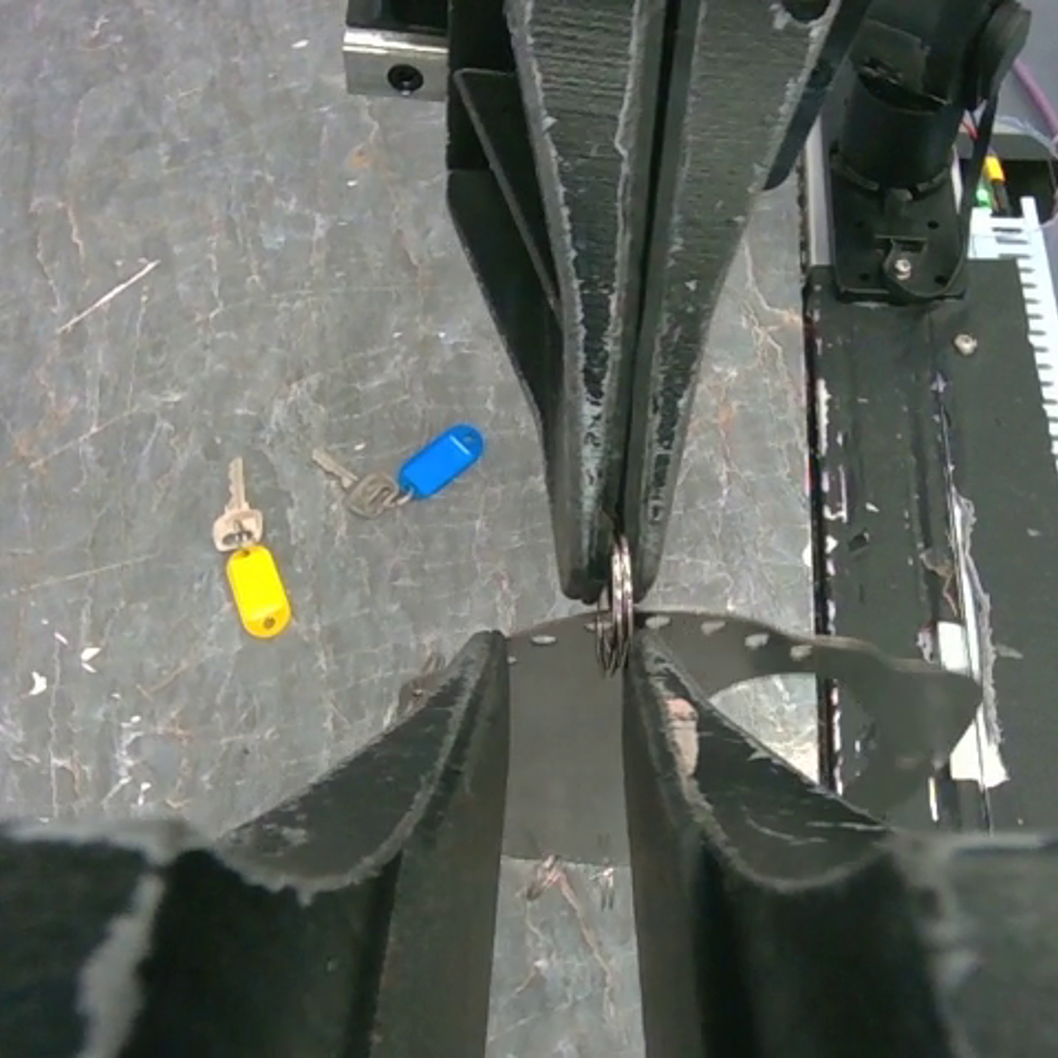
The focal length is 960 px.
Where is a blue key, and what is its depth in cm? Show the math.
Location: (446, 457)
Edge pixels: (406, 488), (479, 431)
Size in pixels = sqrt((479 - 406)**2 + (488 - 431)**2) = 93 px
Physical size ~ 4.7 cm
Distance = focal length * physical size / size in pixels = 960 * 4.7 / 93 = 48.5 cm
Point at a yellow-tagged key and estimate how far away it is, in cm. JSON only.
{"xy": [258, 589], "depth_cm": 44.3}
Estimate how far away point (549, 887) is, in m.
0.38
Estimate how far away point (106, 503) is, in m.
0.47
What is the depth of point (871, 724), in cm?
40.2
